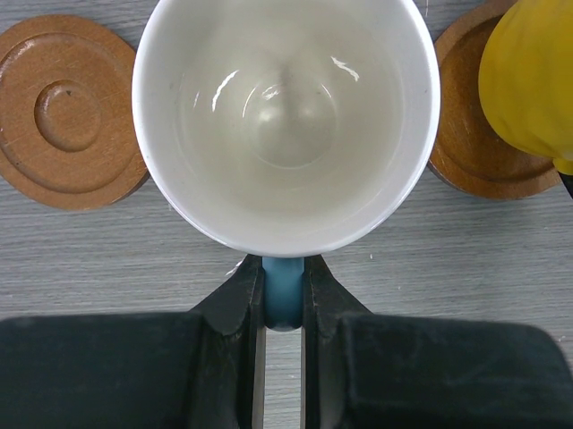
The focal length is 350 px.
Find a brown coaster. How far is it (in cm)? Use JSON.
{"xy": [472, 160], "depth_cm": 20.0}
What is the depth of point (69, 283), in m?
0.23
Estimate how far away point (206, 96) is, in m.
0.11
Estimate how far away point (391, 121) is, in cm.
10.4
